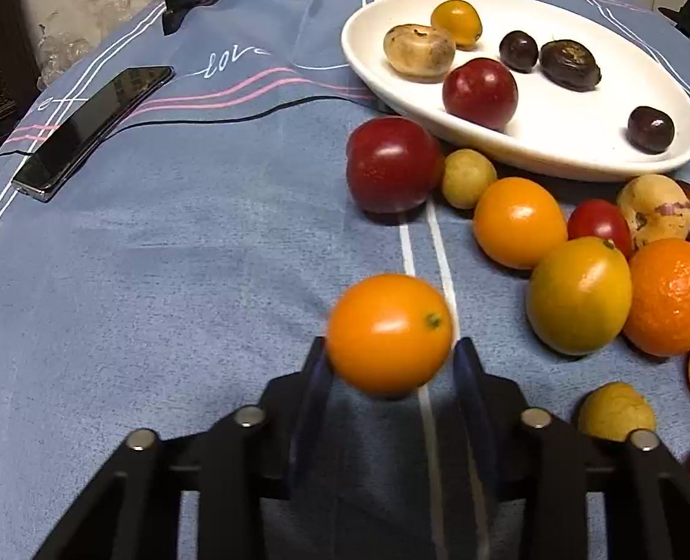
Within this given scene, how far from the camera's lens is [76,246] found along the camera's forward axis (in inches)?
6.52

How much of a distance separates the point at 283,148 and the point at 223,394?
0.415 ft

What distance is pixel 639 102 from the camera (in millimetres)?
187

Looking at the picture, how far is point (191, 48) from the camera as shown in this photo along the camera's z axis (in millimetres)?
282

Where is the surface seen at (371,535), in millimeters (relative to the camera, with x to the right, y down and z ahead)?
(5, 78, 94)

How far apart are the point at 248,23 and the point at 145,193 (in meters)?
0.235

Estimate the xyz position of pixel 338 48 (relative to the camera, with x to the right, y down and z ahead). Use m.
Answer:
(-0.010, -0.178, 0.251)

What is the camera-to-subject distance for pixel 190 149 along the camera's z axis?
7.69 inches

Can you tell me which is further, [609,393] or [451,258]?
[451,258]

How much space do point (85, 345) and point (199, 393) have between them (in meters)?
0.066

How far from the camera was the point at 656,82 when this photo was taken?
18.1cm

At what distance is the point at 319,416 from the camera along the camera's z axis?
95mm

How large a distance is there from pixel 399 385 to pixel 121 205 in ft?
0.566

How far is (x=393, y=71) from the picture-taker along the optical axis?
20.9 centimetres

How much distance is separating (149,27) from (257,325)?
453 mm

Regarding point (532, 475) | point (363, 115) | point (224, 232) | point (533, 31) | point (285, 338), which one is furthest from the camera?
point (533, 31)

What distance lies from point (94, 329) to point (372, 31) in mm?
247

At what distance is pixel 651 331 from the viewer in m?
0.096

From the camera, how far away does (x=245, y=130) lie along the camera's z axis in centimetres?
19.9

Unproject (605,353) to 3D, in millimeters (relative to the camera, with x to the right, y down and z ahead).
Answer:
(97, 30, 115)

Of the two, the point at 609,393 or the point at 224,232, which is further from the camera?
the point at 224,232

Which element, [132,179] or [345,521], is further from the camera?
[132,179]

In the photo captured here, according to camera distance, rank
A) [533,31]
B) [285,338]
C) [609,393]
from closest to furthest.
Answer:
[609,393] → [285,338] → [533,31]
